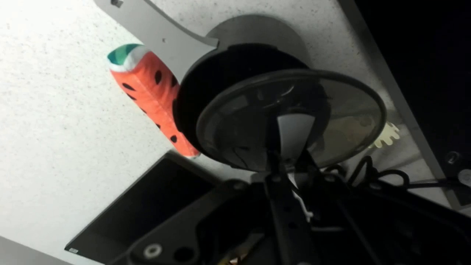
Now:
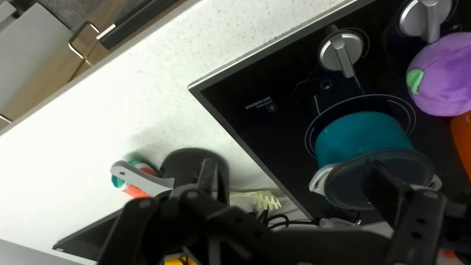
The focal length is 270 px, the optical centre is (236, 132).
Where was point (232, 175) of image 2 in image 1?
hidden
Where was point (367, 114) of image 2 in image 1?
out of view
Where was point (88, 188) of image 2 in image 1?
[94, 134]
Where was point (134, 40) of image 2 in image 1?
out of view
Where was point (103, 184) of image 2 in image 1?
[113, 125]
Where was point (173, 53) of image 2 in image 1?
out of view
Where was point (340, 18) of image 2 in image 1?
out of view
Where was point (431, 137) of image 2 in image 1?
out of view
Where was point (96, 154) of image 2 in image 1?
[94, 51]
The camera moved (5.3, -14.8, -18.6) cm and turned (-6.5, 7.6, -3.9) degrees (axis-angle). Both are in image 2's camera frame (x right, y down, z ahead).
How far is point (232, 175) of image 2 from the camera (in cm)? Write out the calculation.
In image 1: hidden, so can't triangulate
Depth ≈ 46.5 cm
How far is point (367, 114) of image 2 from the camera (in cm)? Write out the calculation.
In image 1: out of view, so can't triangulate
Depth ≈ 32.2 cm
